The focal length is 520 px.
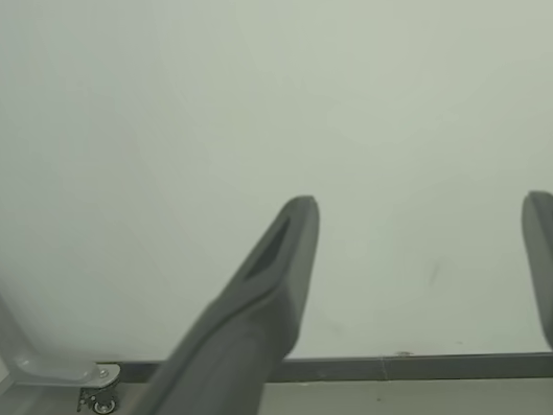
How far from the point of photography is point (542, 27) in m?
0.466

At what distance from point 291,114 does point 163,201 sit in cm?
24.1

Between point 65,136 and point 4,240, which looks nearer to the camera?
point 65,136

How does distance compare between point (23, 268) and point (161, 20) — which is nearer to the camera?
point (161, 20)

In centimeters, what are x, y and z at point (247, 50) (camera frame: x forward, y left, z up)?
(60.7, 3.0, 18.0)

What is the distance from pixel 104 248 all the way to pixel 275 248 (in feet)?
2.609

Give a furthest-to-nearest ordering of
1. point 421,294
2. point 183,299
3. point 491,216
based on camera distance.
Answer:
point 183,299, point 421,294, point 491,216

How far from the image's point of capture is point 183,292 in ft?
2.765

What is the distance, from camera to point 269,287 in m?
0.087

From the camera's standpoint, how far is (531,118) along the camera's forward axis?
1.695 feet

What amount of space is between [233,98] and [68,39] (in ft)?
0.713

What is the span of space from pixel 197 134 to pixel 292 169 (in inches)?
5.08

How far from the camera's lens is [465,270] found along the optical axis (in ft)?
2.105

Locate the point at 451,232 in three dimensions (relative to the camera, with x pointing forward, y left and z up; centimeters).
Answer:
(62.2, -21.8, -3.2)

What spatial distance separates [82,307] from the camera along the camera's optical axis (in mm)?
937

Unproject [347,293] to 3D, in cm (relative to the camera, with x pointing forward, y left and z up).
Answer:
(73.1, -10.2, -12.1)

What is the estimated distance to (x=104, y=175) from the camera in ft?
2.556

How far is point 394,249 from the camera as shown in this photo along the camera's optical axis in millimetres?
666

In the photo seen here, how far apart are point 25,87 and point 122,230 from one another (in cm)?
22.8

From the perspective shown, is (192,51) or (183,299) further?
(183,299)

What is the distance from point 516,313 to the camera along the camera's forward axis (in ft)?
2.120

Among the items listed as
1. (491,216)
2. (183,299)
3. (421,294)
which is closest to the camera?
(491,216)

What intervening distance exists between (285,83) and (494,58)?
0.238m
